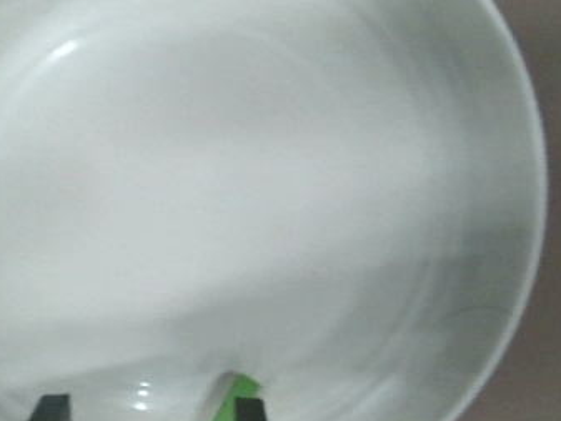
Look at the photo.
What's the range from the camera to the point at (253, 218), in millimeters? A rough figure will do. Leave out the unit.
191

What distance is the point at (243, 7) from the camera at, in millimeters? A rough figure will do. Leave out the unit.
170

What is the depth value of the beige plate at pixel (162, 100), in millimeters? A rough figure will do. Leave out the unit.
175

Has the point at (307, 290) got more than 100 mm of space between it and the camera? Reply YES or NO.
YES

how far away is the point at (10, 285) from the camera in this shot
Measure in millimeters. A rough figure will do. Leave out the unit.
183

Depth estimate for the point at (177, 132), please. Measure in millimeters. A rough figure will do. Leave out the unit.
179

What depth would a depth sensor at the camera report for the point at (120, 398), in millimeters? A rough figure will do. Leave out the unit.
201

